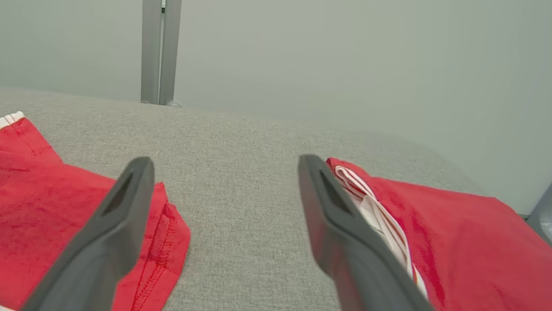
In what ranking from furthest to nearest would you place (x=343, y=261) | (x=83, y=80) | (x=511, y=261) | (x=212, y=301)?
(x=83, y=80)
(x=511, y=261)
(x=212, y=301)
(x=343, y=261)

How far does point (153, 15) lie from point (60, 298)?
65.8 cm

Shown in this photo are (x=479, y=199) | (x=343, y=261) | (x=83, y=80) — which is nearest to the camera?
(x=343, y=261)

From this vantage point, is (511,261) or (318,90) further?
(318,90)

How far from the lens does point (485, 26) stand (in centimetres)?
72.9

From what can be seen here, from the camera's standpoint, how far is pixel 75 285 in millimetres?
64

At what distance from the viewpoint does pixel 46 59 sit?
638mm

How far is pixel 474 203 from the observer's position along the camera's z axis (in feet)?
1.192

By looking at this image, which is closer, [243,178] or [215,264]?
[215,264]

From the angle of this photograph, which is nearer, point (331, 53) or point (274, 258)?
point (274, 258)

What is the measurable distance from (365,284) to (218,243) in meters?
0.207

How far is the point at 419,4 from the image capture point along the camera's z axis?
689mm

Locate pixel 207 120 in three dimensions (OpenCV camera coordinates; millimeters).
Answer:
(-84, -43, 440)

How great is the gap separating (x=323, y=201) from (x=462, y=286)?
8.89 inches

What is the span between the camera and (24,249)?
0.201 m

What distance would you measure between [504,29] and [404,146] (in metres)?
0.406

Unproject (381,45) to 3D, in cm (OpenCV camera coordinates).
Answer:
(19.7, -21.0, 72.4)

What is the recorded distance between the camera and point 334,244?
0.283 ft

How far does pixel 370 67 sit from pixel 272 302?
59.7 cm

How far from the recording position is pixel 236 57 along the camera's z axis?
70.3cm

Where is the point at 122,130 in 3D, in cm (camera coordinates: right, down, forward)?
(-16.4, -2.7, 36.9)

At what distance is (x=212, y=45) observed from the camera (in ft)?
2.240

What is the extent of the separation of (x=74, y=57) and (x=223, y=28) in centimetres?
29.9
